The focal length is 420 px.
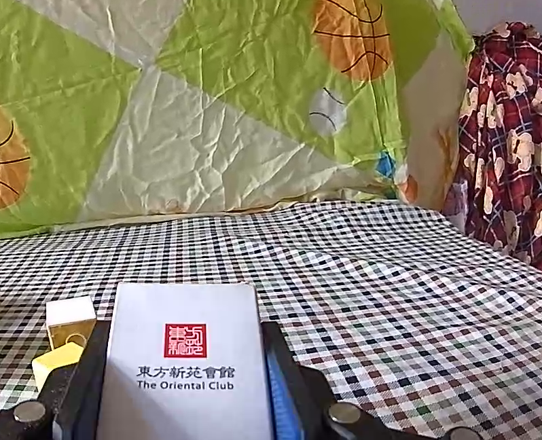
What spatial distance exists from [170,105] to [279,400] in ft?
1.57

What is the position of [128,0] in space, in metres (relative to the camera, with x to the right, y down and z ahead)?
(-0.172, -0.287, 0.464)

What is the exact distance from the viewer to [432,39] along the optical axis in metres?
0.65

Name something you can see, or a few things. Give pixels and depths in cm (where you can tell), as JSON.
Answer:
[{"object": "yellow block", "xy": [53, 364]}, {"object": "cream block", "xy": [69, 321], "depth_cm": 22.1}, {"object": "basketball-patterned sheet", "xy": [77, 28], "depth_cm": 44.9}]

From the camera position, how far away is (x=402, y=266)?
374 millimetres

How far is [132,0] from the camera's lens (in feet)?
1.53

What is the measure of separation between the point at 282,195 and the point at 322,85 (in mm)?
168

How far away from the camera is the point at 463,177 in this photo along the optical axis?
0.69 m

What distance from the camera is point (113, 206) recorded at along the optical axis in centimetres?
51.9

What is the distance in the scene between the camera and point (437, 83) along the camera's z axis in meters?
0.67

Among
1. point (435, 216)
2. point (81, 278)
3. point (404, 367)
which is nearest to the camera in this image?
point (404, 367)

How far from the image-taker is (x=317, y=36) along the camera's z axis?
56.0cm

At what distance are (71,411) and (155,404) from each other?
2.1 cm

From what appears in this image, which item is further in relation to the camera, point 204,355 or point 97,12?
point 97,12

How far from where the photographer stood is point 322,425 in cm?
7.9

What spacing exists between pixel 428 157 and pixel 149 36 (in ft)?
1.57

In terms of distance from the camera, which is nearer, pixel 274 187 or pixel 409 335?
pixel 409 335

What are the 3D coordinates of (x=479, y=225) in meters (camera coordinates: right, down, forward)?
(0.356, 0.007, 0.644)
